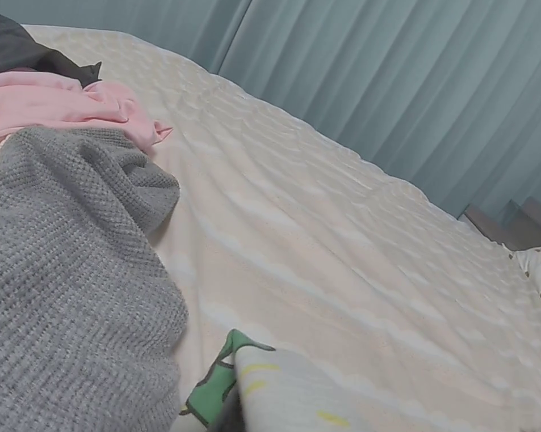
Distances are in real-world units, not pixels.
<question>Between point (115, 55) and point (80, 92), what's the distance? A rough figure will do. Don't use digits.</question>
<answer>eighteen inches</answer>
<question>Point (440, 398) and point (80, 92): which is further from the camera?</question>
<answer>point (80, 92)</answer>
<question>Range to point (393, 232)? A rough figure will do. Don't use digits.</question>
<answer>nineteen inches</answer>
